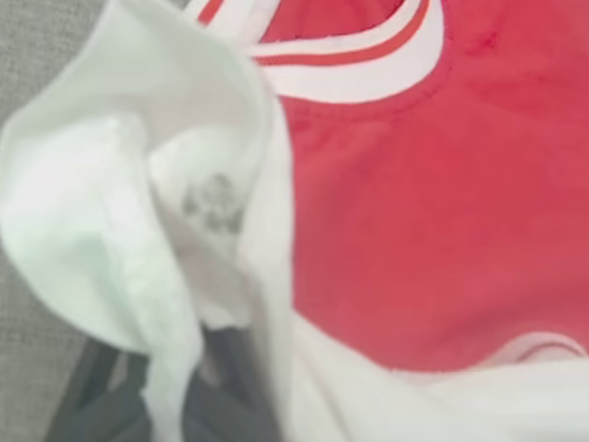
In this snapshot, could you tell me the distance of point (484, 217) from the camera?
7.56 inches

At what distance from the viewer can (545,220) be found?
7.77 inches

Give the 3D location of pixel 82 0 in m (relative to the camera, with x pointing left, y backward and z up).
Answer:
(0.058, -0.198, 0.060)

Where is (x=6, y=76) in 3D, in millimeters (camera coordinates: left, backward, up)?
(69, -173, 35)

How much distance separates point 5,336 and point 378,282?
3.14 inches

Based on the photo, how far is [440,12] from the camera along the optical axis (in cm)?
24.0

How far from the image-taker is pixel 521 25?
0.258 meters

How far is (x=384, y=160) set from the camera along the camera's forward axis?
19.2 cm

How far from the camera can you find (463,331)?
0.542 ft

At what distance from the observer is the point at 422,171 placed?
0.196m

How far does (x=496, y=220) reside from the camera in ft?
0.632
